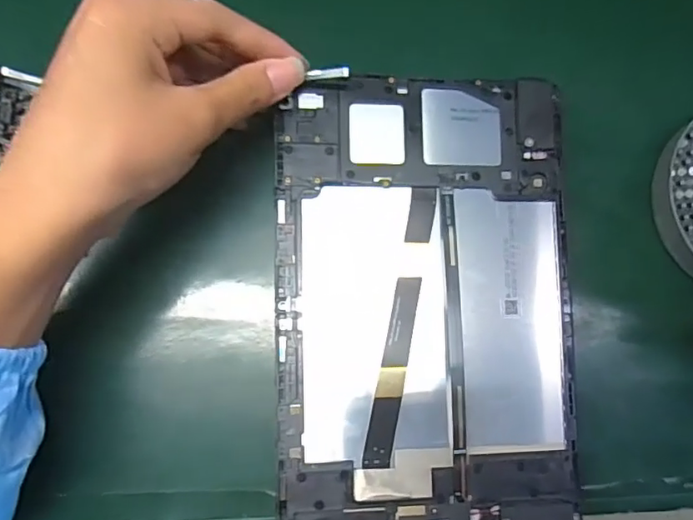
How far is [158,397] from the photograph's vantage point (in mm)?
306

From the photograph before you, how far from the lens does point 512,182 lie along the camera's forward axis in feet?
0.930

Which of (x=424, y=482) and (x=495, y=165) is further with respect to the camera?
(x=495, y=165)

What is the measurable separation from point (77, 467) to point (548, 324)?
0.840 ft

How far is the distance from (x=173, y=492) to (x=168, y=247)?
132mm

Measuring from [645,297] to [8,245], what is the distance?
1.001 ft

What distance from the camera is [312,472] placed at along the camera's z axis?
257mm

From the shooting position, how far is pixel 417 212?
28.3 centimetres

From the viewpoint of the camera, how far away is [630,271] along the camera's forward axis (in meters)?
0.300

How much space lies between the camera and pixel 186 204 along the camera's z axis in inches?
12.66

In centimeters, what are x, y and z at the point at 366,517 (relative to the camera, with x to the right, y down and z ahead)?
(1.0, 12.5, 25.4)

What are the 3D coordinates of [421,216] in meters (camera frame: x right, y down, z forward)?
(0.040, -0.022, 0.283)

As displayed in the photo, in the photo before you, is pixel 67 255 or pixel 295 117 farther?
pixel 295 117

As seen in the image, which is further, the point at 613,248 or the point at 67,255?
the point at 613,248

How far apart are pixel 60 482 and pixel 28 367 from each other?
0.268ft

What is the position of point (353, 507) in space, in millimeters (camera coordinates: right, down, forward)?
(4, 120, 255)

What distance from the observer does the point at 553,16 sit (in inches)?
12.91

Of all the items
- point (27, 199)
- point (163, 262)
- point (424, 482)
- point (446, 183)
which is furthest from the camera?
point (163, 262)

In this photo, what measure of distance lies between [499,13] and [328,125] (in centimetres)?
13.9

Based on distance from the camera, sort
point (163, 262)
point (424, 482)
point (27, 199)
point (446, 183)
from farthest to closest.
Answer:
point (163, 262) > point (446, 183) > point (424, 482) > point (27, 199)

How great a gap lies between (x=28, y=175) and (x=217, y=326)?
11.2 centimetres

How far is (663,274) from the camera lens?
295 millimetres

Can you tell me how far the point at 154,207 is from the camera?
1.050 ft
